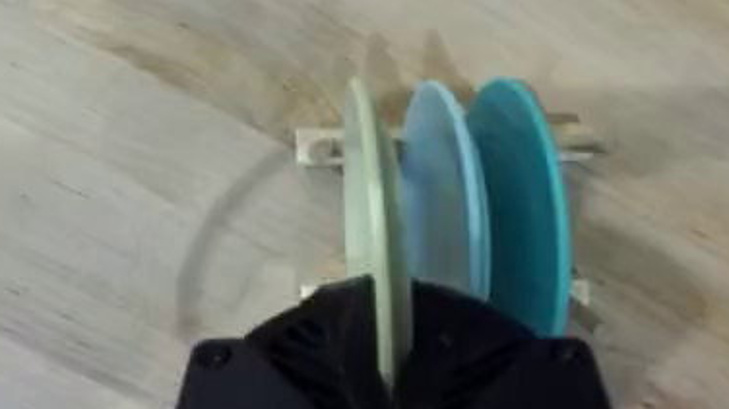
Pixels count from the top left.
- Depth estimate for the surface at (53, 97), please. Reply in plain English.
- Somewhere near 12.3 inches.
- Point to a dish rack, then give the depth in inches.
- (320, 146), 11.7 inches
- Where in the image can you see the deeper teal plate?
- (526, 196)
